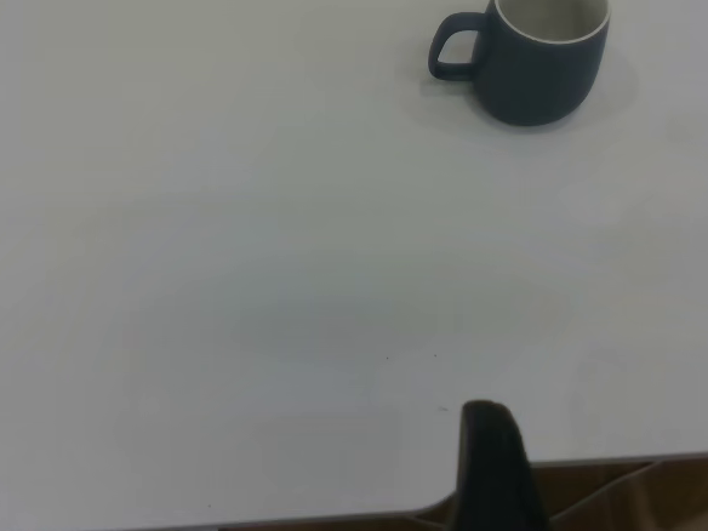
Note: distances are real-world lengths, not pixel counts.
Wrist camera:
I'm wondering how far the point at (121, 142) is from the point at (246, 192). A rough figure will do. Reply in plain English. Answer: The distance is about 102 mm.
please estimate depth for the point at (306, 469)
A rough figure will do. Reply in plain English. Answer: 455 mm or so.
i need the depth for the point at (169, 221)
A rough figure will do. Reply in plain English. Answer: Looks like 528 mm.
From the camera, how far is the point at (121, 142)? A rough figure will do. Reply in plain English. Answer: About 556 mm.
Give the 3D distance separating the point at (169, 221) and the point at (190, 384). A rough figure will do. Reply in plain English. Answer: ~122 mm
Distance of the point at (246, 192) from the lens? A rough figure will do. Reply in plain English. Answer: 540 mm from the camera.
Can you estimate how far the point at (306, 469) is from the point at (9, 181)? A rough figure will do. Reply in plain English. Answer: About 298 mm, straight-line.
